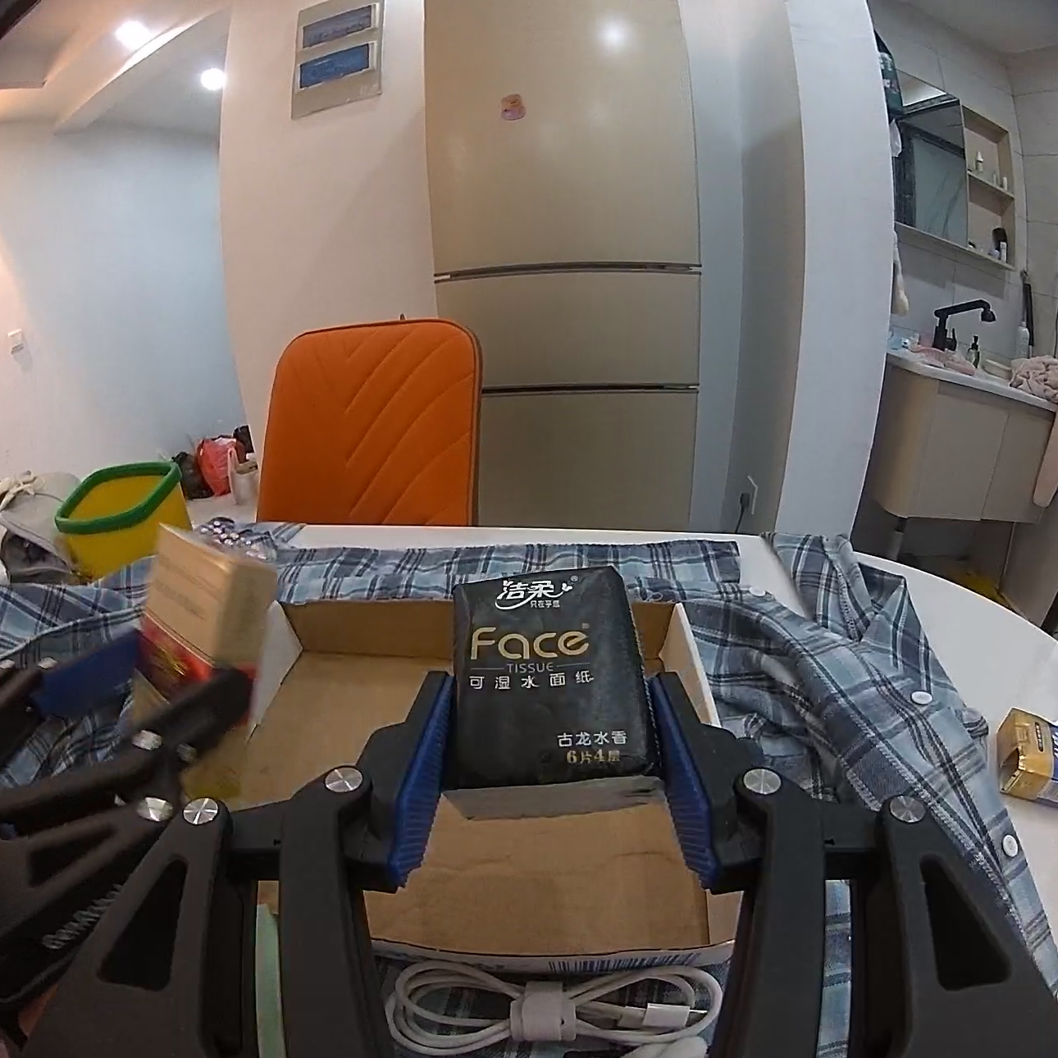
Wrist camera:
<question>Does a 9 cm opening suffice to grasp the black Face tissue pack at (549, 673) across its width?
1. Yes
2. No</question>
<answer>1. Yes</answer>
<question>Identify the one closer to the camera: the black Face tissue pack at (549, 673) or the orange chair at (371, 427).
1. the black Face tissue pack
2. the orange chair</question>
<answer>1. the black Face tissue pack</answer>
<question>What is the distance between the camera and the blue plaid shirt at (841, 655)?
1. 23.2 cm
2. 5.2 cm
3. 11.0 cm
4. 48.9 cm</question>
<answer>1. 23.2 cm</answer>
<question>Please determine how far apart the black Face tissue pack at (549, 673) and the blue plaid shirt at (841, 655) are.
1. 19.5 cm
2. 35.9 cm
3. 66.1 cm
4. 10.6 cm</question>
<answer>1. 19.5 cm</answer>
